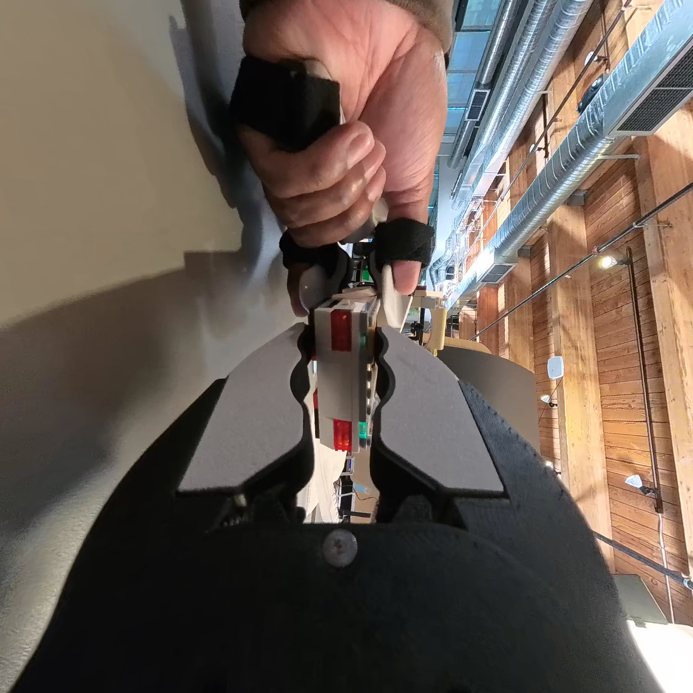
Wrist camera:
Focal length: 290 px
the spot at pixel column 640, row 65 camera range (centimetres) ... 196.7
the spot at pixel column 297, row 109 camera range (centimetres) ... 10.7
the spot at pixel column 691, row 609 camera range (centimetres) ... 214.7
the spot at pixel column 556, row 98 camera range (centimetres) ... 408.4
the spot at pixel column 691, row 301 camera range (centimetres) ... 213.0
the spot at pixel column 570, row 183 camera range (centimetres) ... 286.1
